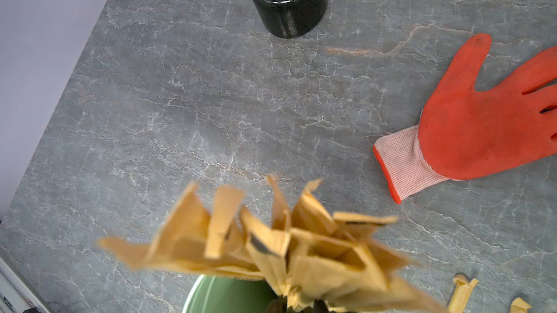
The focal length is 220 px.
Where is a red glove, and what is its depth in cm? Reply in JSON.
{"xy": [481, 133], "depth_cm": 22.1}
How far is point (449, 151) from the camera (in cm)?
22.6
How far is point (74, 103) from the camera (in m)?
0.376
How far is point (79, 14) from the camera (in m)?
0.371
